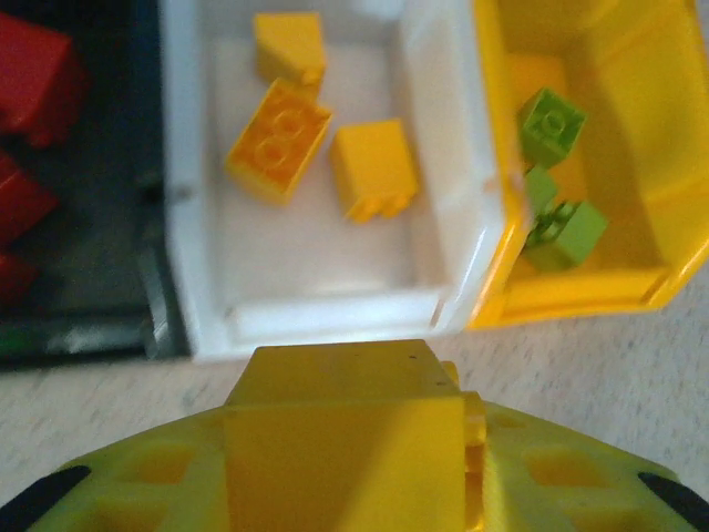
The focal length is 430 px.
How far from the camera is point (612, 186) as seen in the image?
0.249 meters

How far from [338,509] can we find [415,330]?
0.139 metres

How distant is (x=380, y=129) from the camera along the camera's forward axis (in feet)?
0.685

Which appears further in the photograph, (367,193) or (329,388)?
(367,193)

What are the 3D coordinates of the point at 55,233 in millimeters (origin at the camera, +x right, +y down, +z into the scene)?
(-140, -15, 200)

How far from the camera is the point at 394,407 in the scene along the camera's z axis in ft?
0.211

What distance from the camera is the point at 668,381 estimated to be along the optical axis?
0.261 meters

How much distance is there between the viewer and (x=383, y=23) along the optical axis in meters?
0.234

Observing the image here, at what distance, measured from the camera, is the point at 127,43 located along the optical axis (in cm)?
21.9

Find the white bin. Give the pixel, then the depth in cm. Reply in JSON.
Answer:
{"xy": [321, 316], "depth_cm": 18.1}

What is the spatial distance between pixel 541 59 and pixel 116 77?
250 mm

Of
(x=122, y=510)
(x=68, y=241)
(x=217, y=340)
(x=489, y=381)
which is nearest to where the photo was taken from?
(x=122, y=510)

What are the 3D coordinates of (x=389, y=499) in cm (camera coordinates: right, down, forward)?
(0.5, 3.5, 6.4)

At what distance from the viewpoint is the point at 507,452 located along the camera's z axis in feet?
0.221

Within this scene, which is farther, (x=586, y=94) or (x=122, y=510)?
(x=586, y=94)

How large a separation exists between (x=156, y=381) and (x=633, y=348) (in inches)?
10.59

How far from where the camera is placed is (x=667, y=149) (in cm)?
21.6

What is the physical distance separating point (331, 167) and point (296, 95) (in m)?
0.044

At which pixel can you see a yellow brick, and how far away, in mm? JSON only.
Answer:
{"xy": [343, 443], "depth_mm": 64}
